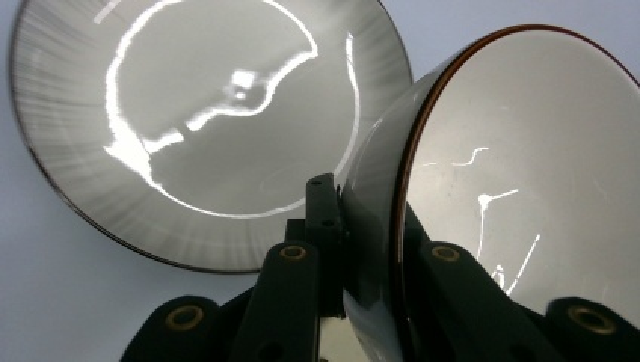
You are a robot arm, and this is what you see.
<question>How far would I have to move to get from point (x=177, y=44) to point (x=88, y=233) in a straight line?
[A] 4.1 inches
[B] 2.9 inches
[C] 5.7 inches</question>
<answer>A</answer>
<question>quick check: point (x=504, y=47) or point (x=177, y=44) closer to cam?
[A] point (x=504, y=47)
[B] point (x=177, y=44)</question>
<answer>A</answer>
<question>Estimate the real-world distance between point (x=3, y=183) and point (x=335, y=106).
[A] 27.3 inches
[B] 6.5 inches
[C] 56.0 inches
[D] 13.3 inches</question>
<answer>B</answer>
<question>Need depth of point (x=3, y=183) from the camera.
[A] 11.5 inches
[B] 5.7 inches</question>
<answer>B</answer>
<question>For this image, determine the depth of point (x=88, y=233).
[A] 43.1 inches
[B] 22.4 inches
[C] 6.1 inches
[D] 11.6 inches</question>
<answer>C</answer>
